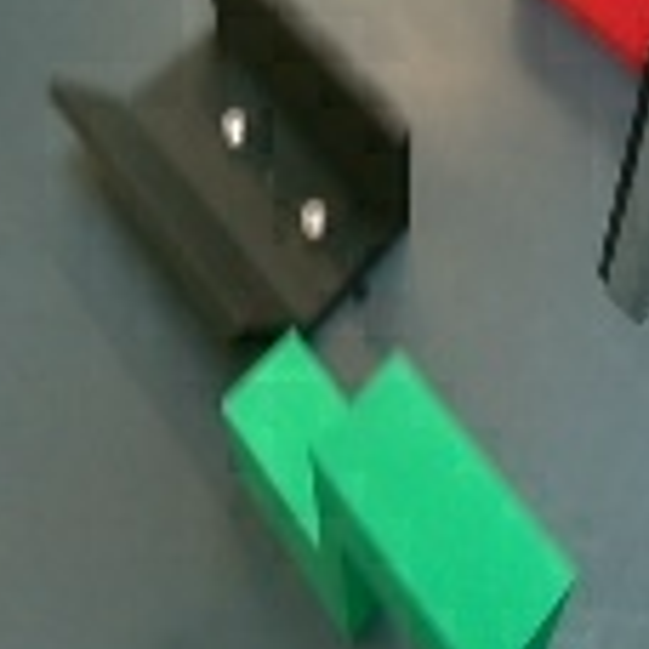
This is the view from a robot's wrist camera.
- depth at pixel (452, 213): 14.4 in
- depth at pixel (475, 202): 14.4 in
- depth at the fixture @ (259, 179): 14.6 in
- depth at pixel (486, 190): 14.5 in
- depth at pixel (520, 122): 15.0 in
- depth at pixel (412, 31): 16.0 in
